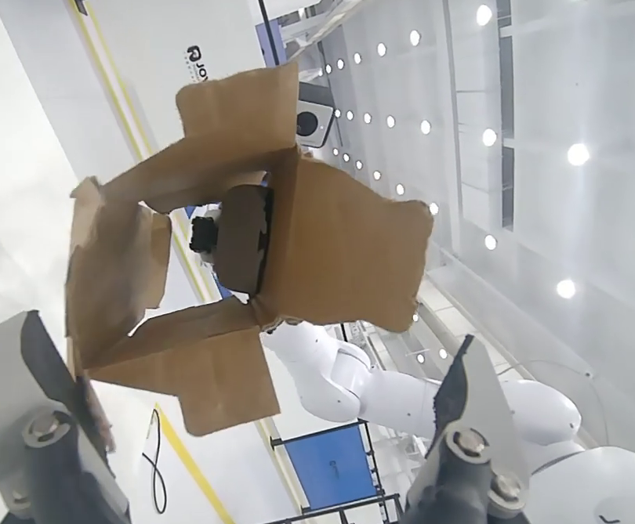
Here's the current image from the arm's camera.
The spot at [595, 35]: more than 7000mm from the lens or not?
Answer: no
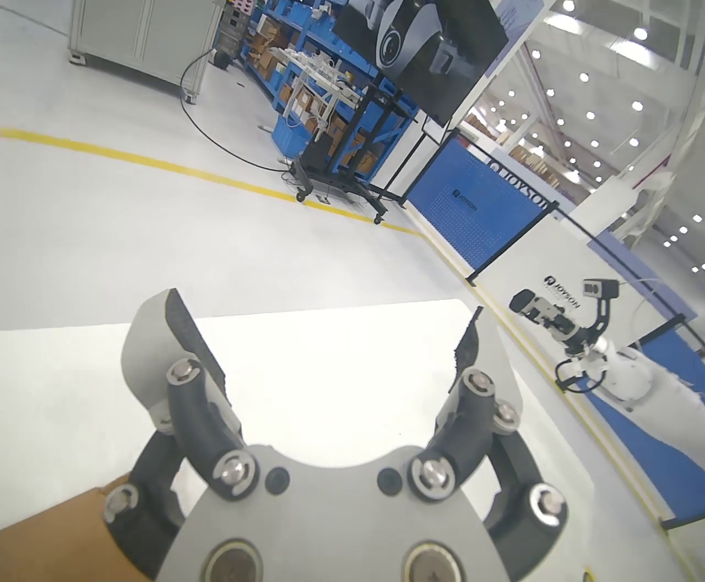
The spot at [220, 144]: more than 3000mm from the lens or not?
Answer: no
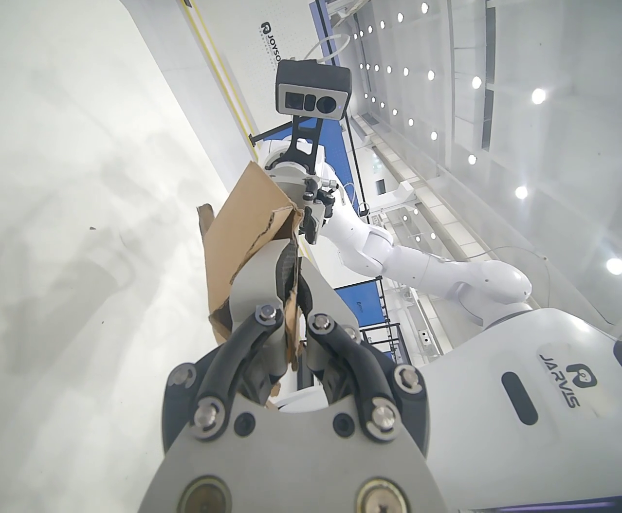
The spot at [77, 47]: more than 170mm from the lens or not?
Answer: yes
